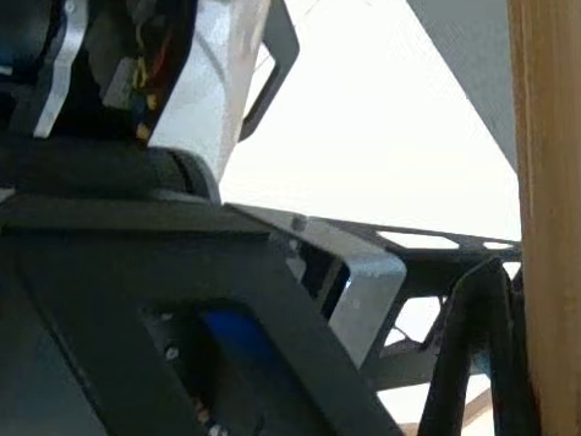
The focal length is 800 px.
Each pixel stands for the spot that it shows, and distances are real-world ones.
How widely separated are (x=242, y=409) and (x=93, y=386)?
12.7cm

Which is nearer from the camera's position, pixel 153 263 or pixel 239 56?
pixel 153 263

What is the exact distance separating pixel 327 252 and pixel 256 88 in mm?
413

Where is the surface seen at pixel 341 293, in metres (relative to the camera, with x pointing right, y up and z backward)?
(0.035, -0.052, -0.554)

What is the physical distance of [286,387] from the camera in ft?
1.43

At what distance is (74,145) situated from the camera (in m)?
0.58

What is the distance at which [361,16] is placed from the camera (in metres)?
1.24

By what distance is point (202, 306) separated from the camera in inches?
18.18

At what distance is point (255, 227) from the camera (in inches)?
21.00

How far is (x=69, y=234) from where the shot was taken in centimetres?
46.7

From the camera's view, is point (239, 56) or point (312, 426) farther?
point (239, 56)

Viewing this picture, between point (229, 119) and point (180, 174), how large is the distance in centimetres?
31.5

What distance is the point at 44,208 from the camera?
0.48m

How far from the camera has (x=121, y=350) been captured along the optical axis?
0.40 meters

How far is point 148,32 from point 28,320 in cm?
50.5

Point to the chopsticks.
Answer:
(554, 230)

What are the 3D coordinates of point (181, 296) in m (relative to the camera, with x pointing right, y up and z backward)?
(-0.057, -0.044, -0.454)
